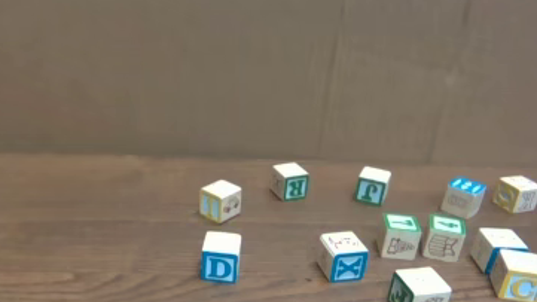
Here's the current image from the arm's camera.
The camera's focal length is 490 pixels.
Teleop here, how wide is the blue-edged cube @ 220,243 so I can set the jaws, in inches? Round it. Just the number.
1
Could you estimate how far the blue-edged cube @ 220,243 is from the camera, in inches? Round it. Just the number.
16
